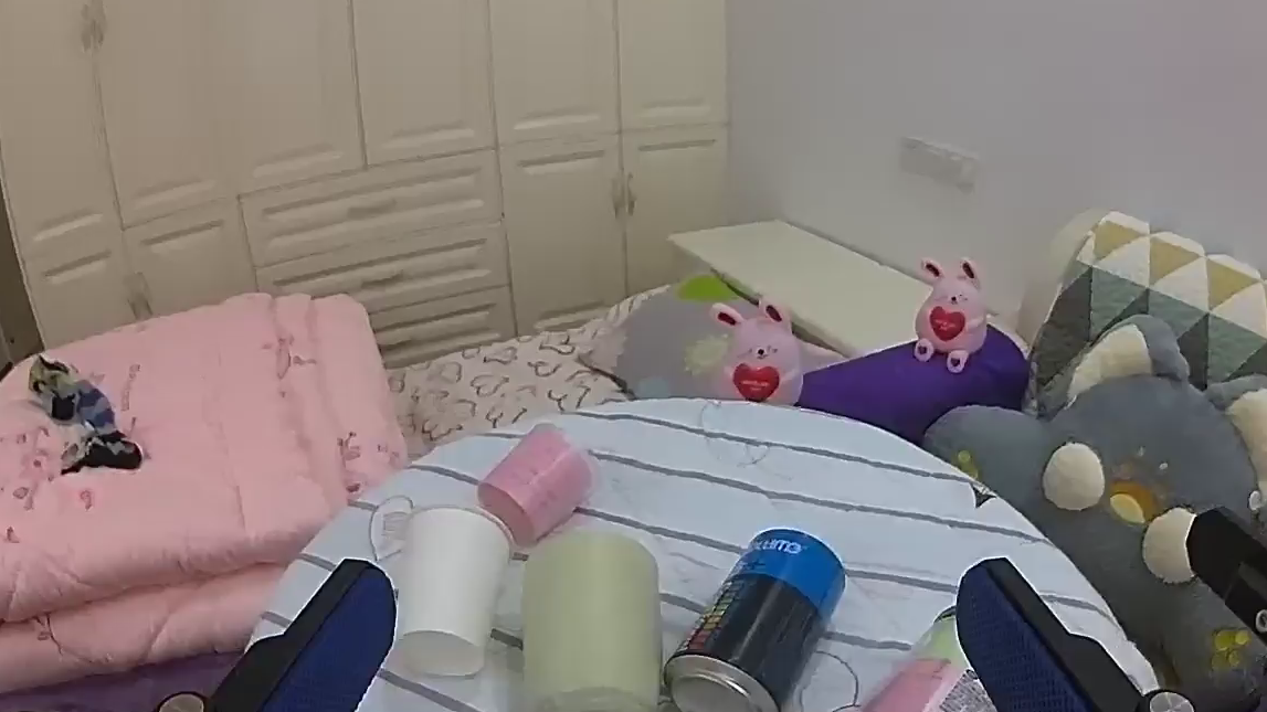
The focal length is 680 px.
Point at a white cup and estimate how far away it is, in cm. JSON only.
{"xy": [455, 551], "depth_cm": 36.9}
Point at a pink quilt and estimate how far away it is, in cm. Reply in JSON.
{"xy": [277, 457], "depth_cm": 85.9}
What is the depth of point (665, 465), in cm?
53.8
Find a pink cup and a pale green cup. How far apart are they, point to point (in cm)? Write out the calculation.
Pink cup: at (541, 477), depth ≈ 45.2 cm
Pale green cup: at (590, 596), depth ≈ 33.4 cm
Gap across the image ≈ 6.3 cm
Depth gap = 45.2 − 33.4 = 11.8 cm
Total distance = √(gap across the image² + depth gap²) = √(6.3² + 11.8²) = 13.4 cm
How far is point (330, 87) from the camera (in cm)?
161.2
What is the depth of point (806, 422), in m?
0.589
